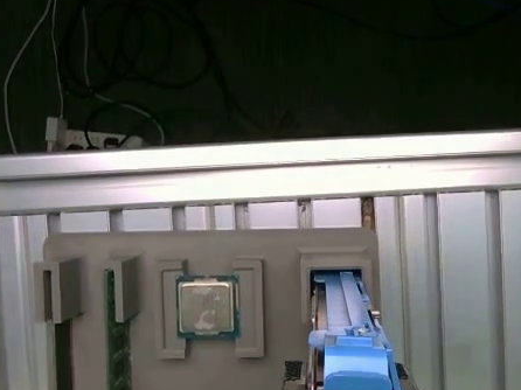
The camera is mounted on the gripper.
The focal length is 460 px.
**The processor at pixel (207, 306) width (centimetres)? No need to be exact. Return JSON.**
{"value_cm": 4}

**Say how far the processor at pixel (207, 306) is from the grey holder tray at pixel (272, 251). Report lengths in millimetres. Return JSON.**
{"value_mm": 50}

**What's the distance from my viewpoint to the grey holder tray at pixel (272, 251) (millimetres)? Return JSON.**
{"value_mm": 284}

